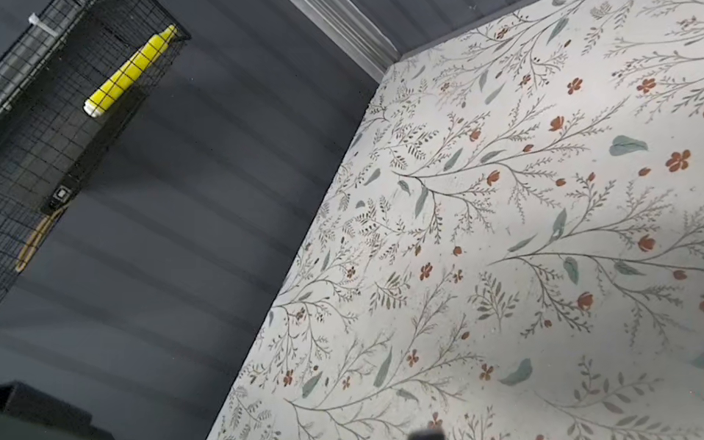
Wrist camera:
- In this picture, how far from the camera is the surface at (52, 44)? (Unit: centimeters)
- ~59.8 cm
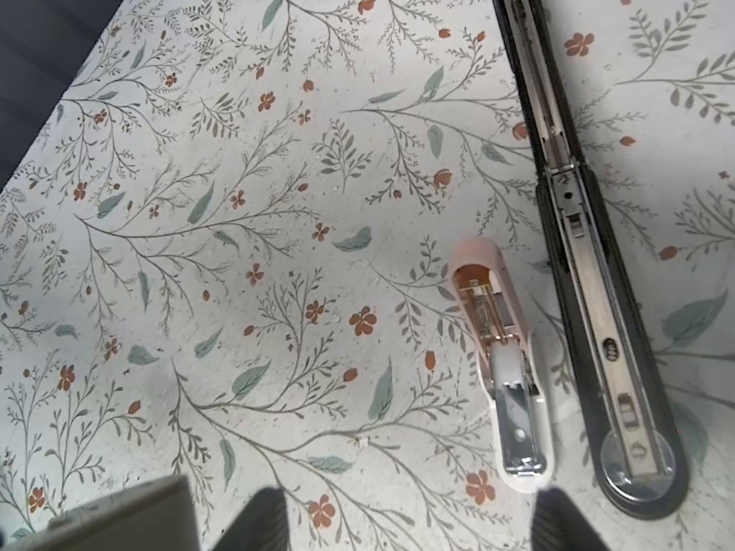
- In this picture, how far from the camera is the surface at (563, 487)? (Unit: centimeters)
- ~22.8 cm
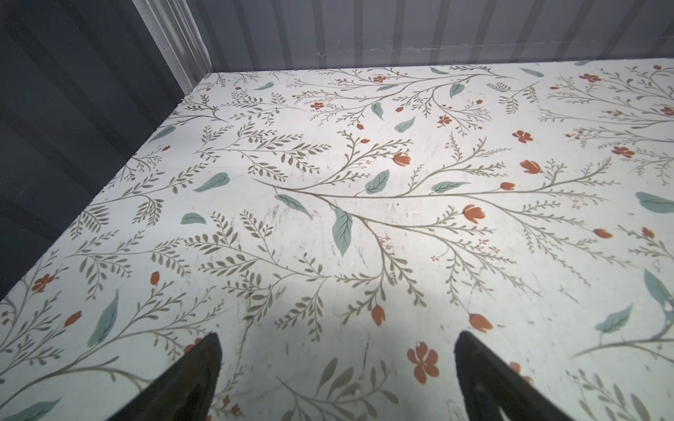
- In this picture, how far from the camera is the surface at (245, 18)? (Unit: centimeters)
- ~34.6 cm
